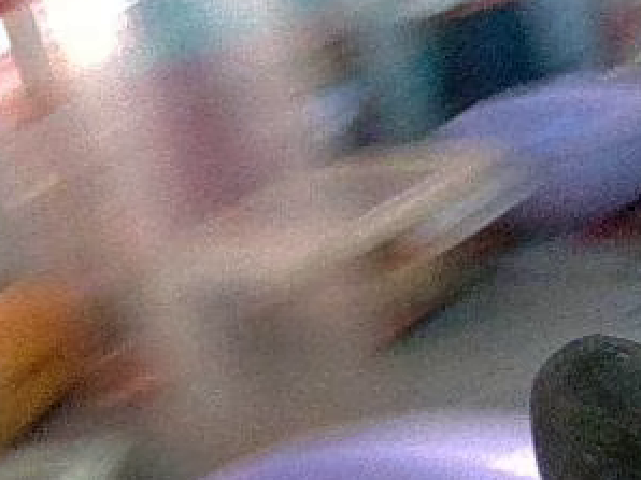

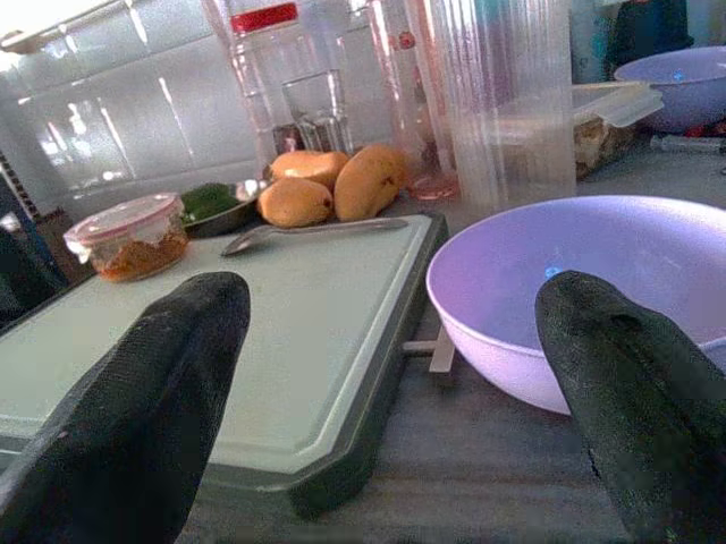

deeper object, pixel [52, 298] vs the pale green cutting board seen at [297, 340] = pixel [52, 298]
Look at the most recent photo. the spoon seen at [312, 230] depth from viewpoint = 415 millimetres
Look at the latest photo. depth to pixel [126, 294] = 424 millimetres
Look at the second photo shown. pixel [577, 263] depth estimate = 250 millimetres
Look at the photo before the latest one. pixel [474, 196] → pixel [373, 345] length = 93 millimetres
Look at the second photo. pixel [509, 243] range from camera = 251 millimetres
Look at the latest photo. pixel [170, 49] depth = 811 millimetres
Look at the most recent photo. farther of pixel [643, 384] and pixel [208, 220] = pixel [208, 220]
